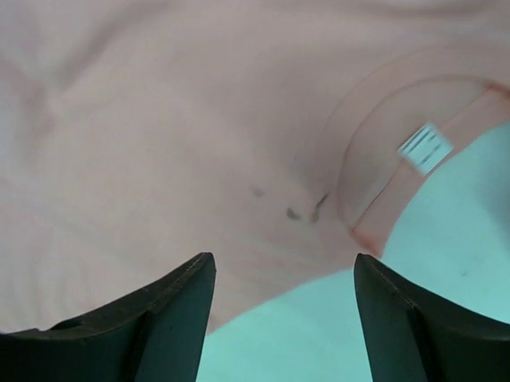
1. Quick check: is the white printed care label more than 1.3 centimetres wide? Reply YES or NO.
YES
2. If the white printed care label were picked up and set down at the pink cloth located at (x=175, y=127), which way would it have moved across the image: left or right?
Left
